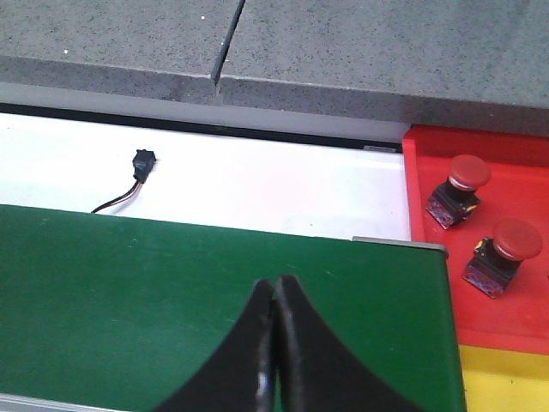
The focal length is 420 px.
Seen from the camera, the spot at (28, 275) lies at a depth of 0.33 metres.
The spot at (107, 227) has a depth from the camera of 0.36 metres.
The distance between the lens and the spot at (147, 209) is 0.46 metres.
